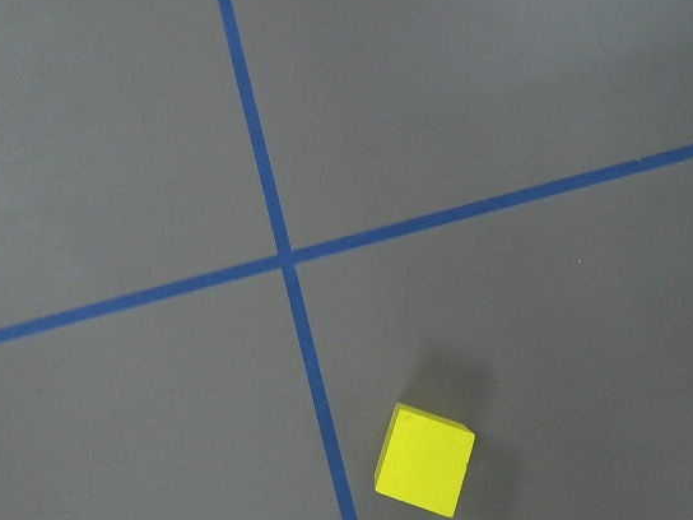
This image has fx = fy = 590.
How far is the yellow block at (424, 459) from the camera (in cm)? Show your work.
Physical size ≈ 5.5 cm
Endpoints: (410, 503), (439, 417)
Size in pixels = √((439 - 410)² + (503 - 417)²) = 91 px
Depth = focal length × physical size / size in pixels = 590 × 5.5 / 91 = 35.7 cm
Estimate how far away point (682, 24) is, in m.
0.45
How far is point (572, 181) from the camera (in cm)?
43.4
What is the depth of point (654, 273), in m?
0.42
